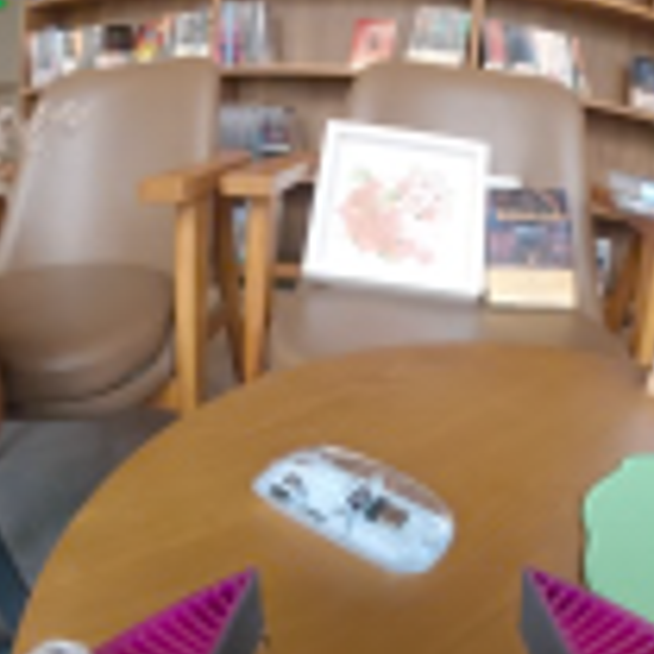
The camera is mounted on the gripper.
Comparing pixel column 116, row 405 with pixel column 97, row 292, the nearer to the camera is pixel column 116, row 405.
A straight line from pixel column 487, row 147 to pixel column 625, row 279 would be 17.3 in long.
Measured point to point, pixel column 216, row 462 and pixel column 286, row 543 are 3.3 in apart.
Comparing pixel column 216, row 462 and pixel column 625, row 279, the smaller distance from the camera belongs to pixel column 216, row 462.
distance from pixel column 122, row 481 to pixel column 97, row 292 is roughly 25.3 in
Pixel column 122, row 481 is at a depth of 12.4 in.
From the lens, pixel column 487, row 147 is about 35.9 in away.
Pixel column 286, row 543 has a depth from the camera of 10.9 in.
